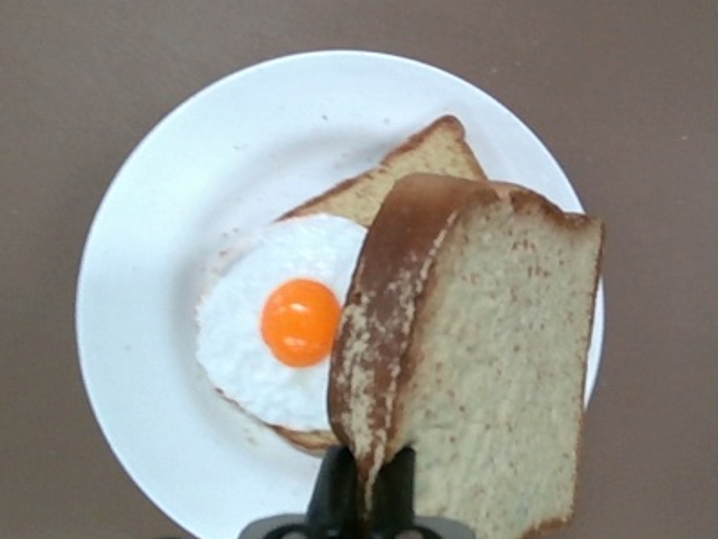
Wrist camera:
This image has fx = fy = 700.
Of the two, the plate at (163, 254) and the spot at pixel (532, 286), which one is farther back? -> The plate at (163, 254)
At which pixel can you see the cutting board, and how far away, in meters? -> Can't see any cutting board
